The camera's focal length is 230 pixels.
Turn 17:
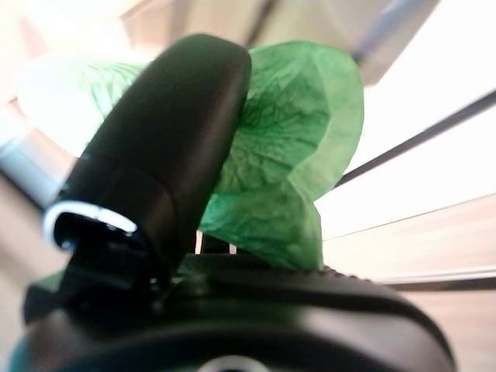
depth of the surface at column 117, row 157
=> 0.052 m
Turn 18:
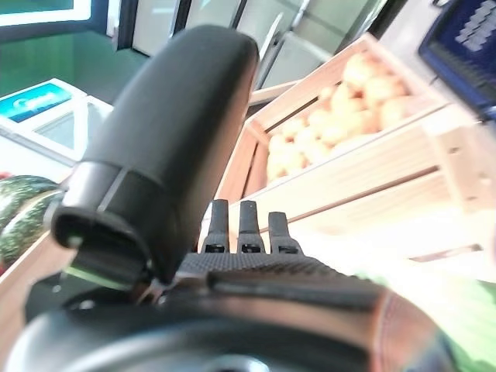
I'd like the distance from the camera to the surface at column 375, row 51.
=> 0.465 m
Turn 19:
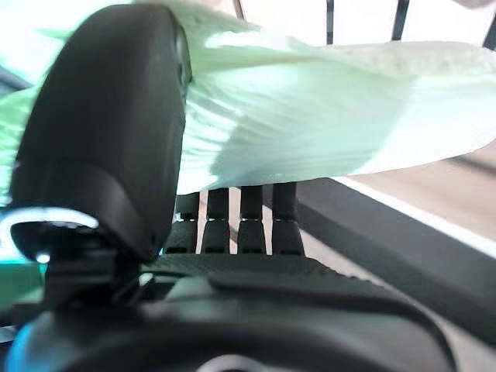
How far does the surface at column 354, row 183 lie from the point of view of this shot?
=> 0.227 m
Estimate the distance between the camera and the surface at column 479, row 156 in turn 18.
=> 0.217 m
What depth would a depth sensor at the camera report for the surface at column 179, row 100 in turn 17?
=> 0.061 m
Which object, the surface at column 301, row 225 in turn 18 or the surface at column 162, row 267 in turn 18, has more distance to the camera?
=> the surface at column 301, row 225 in turn 18
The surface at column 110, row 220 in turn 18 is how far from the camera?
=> 0.048 m
